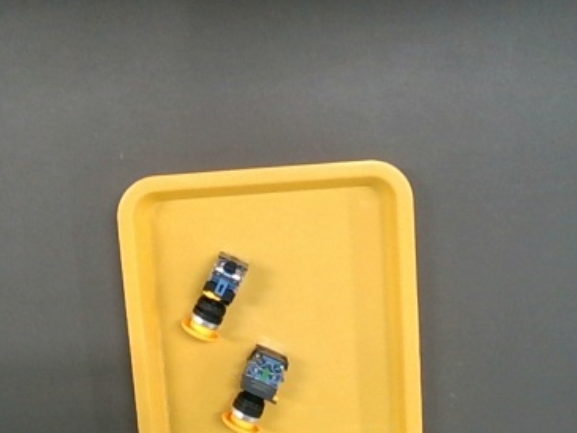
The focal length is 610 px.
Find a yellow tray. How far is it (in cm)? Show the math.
Position in the image: (323, 234)
Opposite edges: (132, 354), (418, 334)
Apparent size = √((418 - 132)² + (354 - 334)²) = 287 px
Physical size ≈ 26.6 cm
Depth = focal length × physical size / apparent size = 610 × 26.6 / 287 = 56.5 cm
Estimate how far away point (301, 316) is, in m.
0.591
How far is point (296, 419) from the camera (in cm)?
60.4
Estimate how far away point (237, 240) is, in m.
0.585
